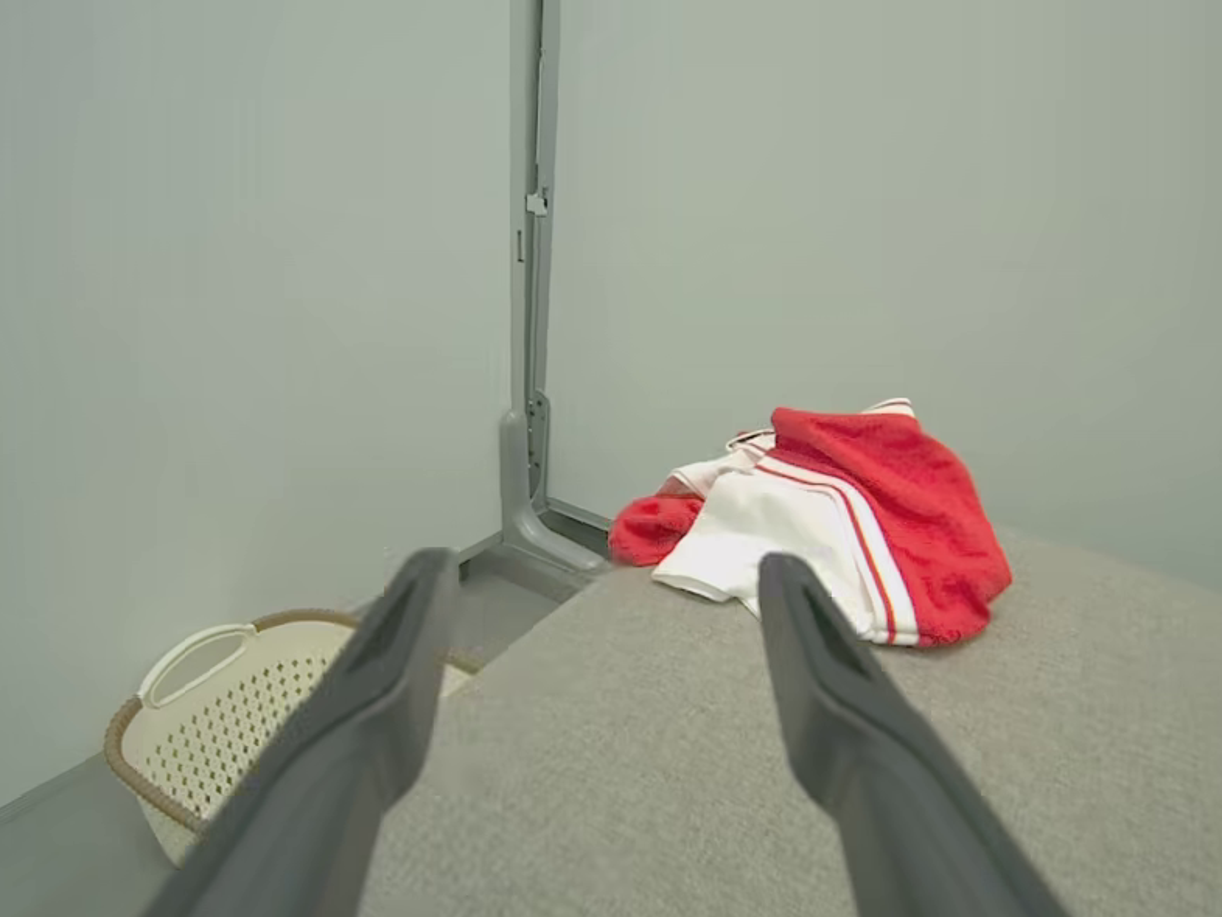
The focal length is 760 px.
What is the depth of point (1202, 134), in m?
0.58
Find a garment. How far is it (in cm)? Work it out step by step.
Location: (841, 491)
Endpoints: (683, 467), (1002, 550)
Span in the image = √((1002 - 683)² + (550 - 467)²) = 330 px
Physical span ≈ 19.4 cm
Distance from the camera = focal length · physical span / span in the image = 760 · 19.4 / 330 = 44.7 cm
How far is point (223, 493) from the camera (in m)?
0.68
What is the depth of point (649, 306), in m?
0.94
